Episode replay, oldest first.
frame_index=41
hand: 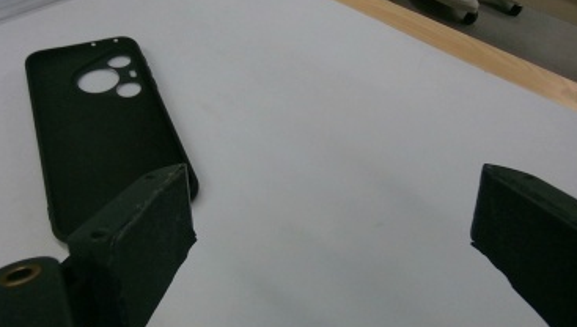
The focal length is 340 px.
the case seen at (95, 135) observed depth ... 23.0 centimetres
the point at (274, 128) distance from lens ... 25.3 centimetres
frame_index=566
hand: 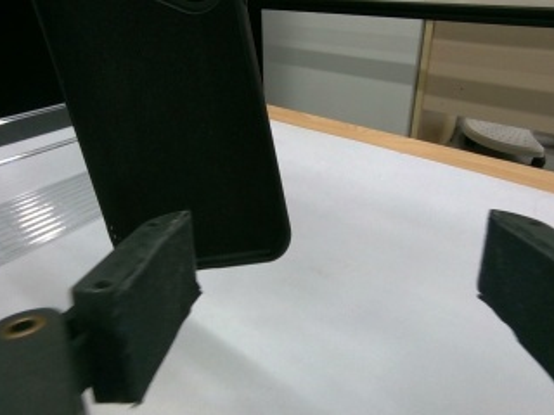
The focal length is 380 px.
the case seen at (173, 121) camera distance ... 15.1 centimetres
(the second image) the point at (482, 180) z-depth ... 35.9 centimetres
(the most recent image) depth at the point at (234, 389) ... 19.5 centimetres
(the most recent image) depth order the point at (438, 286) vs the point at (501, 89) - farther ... The point at (501, 89)
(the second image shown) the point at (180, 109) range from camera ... 15.0 centimetres
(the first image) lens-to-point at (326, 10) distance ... 36.5 centimetres
